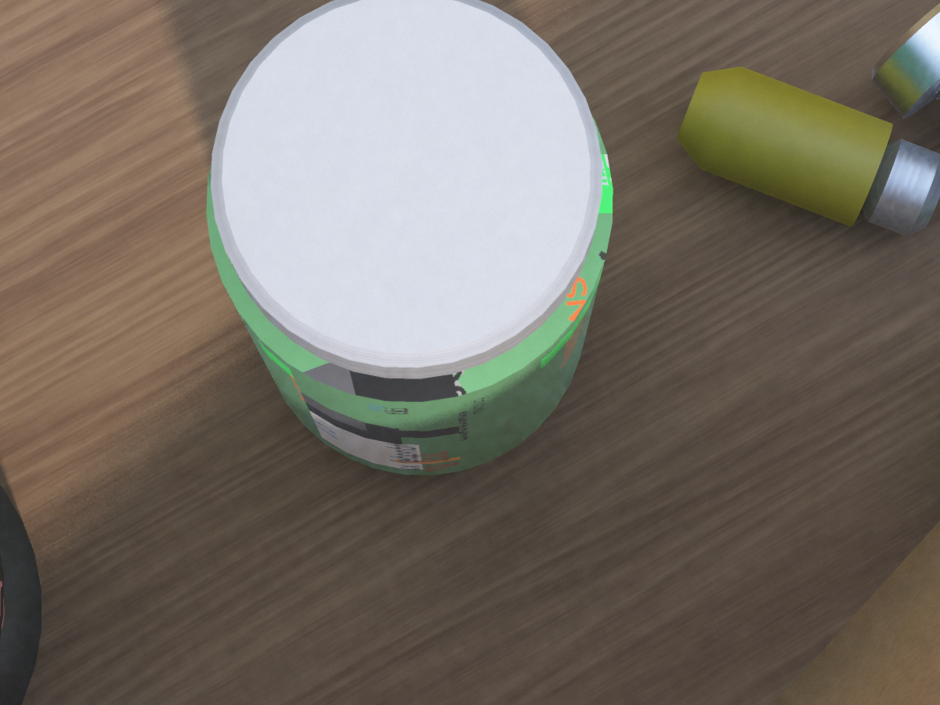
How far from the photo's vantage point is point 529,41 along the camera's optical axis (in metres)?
0.38

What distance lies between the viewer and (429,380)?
0.39 metres

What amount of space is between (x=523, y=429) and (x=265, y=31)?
0.11 m

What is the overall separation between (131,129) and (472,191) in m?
0.15

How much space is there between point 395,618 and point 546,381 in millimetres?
83

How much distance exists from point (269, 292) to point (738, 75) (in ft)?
0.50

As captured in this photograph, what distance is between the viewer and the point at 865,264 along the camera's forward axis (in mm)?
501

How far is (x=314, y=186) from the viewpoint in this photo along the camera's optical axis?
37.5 centimetres

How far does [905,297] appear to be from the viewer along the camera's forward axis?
50.0 cm

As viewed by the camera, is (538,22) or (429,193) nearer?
(429,193)

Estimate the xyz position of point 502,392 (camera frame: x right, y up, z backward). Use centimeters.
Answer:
(0.5, -0.7, -40.4)

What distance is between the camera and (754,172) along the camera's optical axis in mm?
487

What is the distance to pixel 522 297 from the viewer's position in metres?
0.37

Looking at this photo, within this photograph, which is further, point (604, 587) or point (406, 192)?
point (604, 587)

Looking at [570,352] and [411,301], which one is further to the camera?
[570,352]

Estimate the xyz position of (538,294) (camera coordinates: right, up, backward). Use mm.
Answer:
(11, 9, -372)

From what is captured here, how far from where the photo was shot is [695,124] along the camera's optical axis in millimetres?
488
